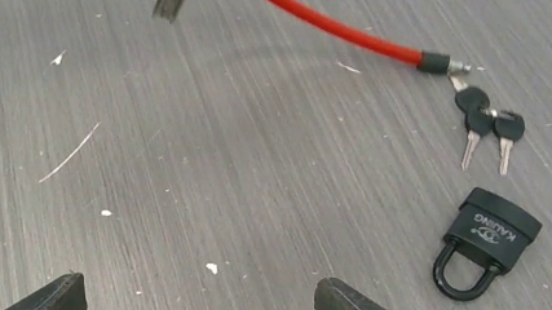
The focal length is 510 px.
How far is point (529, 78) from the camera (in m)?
0.472
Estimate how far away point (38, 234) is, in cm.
44.0
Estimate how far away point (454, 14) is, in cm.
51.0
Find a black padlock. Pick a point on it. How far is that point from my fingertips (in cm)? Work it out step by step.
Where the fingertips would meet: at (198, 287), depth ≈ 14.9 cm
Black padlock: at (493, 230), depth ≈ 38.5 cm
Ahead = object depth − fingertip depth = 38.5 − 14.9 = 23.6 cm
Right of the fingertips ≈ 22.1 cm
Down from the fingertips ≈ -1.5 cm
Straight-line distance = √(ahead² + right² + down²) = √(23.6² + 22.1² + (-1.5)²) = 32.4 cm
